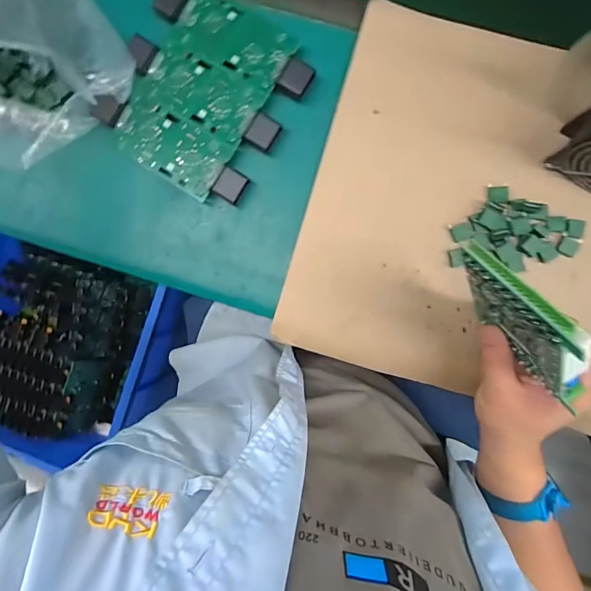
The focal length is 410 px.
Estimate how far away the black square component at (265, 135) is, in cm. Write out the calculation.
Edges: (271, 118), (254, 147)
True span ≈ 3.3 cm
Span in pixels = √((271 − 254)² + (147 − 118)²) = 34 px
Depth = focal length × true span ÷ span in pixels = 410 × 3.3 ÷ 34 = 39.8 cm
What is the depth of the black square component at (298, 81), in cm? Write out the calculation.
Edges: (305, 62), (285, 94)
True span ≈ 3.7 cm
Span in pixels = √((305 − 285)² + (94 − 62)²) = 38 px
Depth = focal length × true span ÷ span in pixels = 410 × 3.7 ÷ 38 = 39.9 cm
